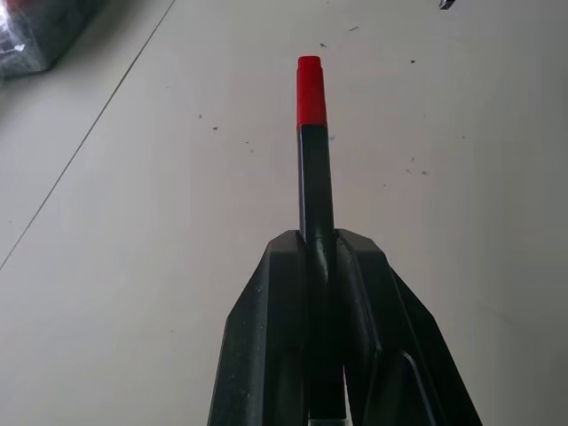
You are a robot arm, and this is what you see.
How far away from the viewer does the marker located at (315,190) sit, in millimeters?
~95 millimeters

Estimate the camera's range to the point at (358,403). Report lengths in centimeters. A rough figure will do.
~7 centimeters

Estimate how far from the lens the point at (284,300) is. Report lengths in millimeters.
~65 millimeters

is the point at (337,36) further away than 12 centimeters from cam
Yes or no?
yes

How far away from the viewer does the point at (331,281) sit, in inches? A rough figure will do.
~3 inches

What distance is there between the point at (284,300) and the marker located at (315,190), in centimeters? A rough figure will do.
~4 centimeters

